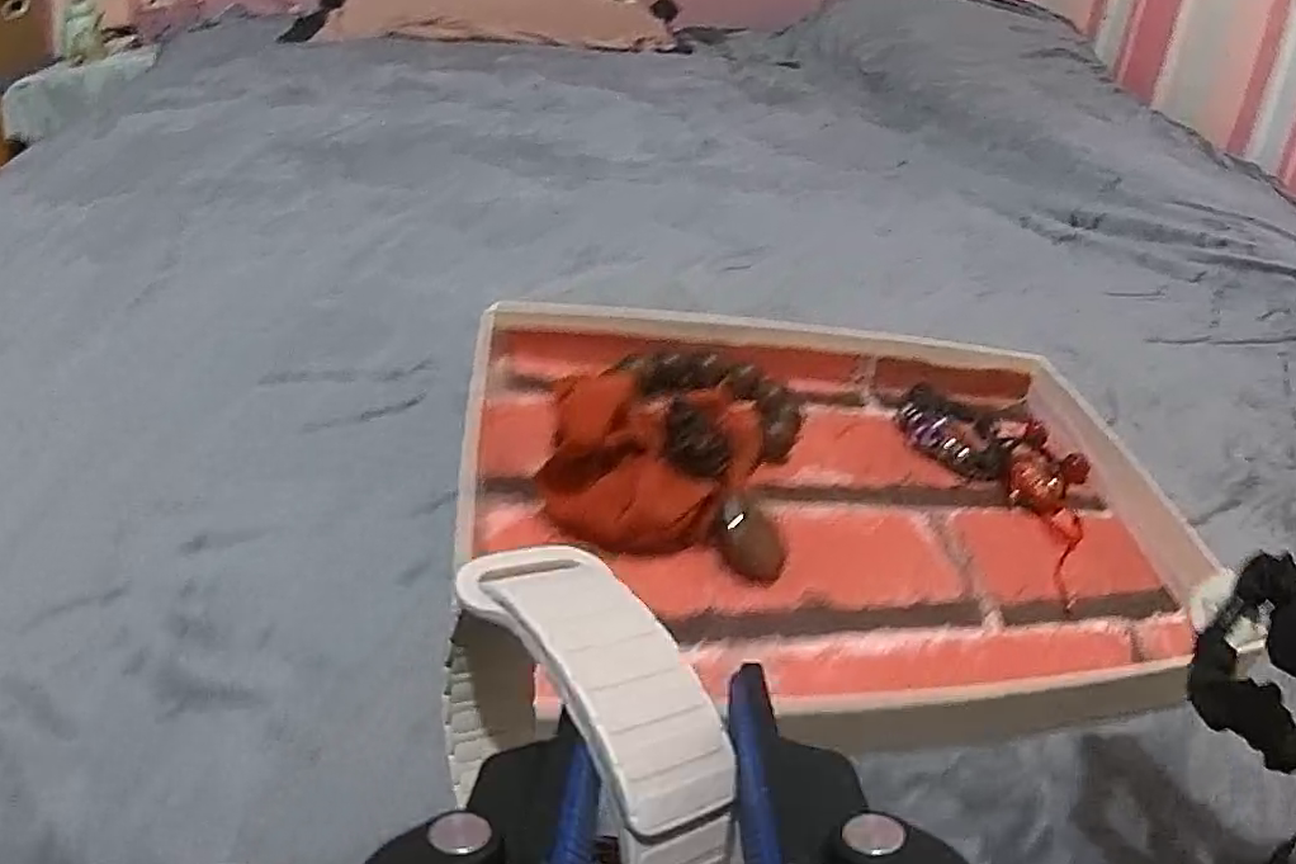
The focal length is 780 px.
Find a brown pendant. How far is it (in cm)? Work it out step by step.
Location: (747, 538)
Opposite edges: (718, 510), (780, 572)
Span in pixels = sqrt((780 - 718)^2 + (572 - 510)^2) = 88 px
Actual span: about 3.4 cm
Depth = focal length * actual span / span in pixels = 780 * 3.4 / 88 = 30.1 cm
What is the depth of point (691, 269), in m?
0.524
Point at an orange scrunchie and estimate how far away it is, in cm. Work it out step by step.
Location: (606, 481)
Opposite edges: (632, 552), (660, 400)
Span in pixels = sqrt((660 - 632)^2 + (552 - 400)^2) = 155 px
Actual span: about 6.2 cm
Depth = focal length * actual span / span in pixels = 780 * 6.2 / 155 = 31.2 cm
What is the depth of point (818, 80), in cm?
130.9
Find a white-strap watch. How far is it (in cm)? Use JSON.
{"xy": [535, 608], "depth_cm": 11.2}
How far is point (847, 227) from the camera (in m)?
0.661
